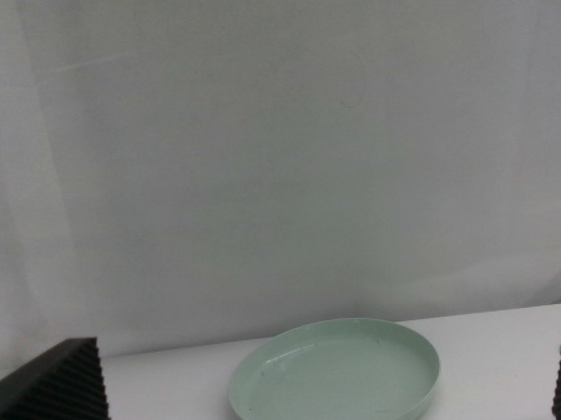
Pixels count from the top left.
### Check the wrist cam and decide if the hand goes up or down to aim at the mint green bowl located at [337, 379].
down

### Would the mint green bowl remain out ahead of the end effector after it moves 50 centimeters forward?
no

